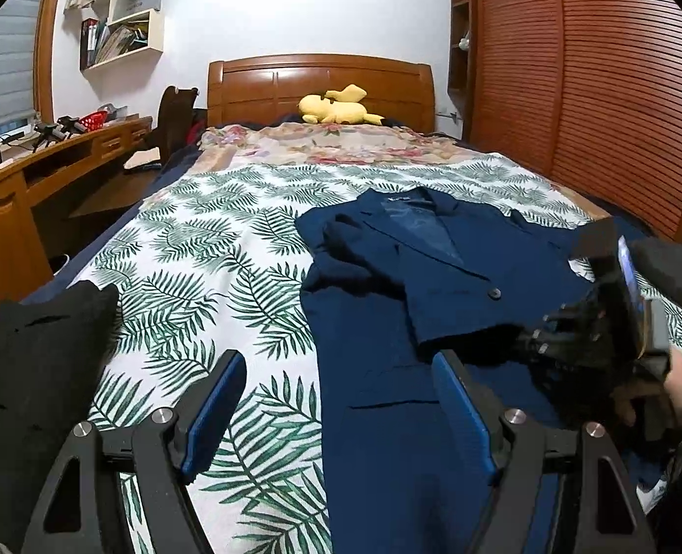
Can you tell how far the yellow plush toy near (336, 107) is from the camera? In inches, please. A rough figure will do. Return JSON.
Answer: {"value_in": 57}
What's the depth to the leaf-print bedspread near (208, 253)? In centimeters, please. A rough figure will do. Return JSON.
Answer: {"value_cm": 43}
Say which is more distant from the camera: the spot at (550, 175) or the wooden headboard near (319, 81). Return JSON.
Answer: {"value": "wooden headboard near (319, 81)"}
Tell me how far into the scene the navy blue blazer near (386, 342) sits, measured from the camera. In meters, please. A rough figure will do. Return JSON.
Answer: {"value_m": 0.28}
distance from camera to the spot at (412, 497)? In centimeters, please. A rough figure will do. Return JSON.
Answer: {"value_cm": 15}
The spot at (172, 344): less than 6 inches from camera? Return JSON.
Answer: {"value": false}
